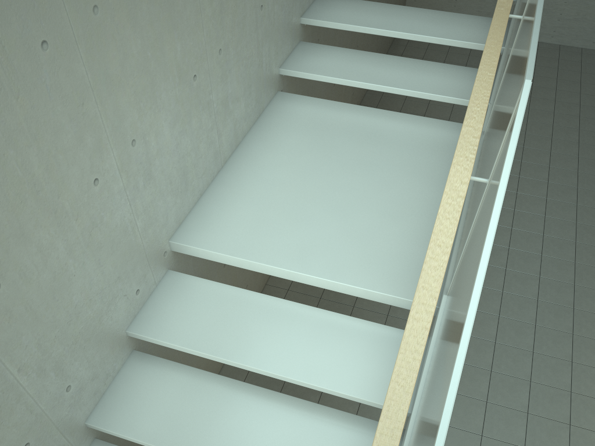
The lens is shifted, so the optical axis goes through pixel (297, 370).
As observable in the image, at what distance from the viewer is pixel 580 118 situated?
6472 millimetres

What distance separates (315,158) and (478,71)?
3.91 ft

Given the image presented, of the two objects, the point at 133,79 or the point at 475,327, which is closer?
the point at 133,79

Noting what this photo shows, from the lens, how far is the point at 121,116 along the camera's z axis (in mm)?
2092

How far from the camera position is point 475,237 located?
6.08 feet

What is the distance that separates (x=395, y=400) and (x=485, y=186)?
108 centimetres

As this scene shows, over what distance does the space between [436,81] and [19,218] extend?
306 centimetres

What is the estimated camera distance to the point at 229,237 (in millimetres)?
2775

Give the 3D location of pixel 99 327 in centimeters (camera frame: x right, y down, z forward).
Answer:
(-94, -21, 235)

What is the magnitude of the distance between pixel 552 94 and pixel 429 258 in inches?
270

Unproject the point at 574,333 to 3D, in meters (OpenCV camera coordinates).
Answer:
(2.48, -0.34, 4.42)

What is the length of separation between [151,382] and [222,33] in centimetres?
195

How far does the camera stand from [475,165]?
10.0 feet

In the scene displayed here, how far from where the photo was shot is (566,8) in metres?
7.33

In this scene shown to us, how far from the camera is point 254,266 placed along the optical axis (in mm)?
2686

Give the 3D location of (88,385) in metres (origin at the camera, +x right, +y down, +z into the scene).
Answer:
(-1.01, 0.07, 2.39)

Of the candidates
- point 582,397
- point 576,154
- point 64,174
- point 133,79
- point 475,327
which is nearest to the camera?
point 64,174

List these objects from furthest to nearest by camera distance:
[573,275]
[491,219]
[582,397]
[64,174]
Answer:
[573,275] > [582,397] > [64,174] > [491,219]

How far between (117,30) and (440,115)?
5.62 metres

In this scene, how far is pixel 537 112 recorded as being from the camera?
6.54 metres

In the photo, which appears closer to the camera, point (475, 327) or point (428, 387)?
point (428, 387)

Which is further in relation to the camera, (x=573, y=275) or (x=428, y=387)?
(x=573, y=275)

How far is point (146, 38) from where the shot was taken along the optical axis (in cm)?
211
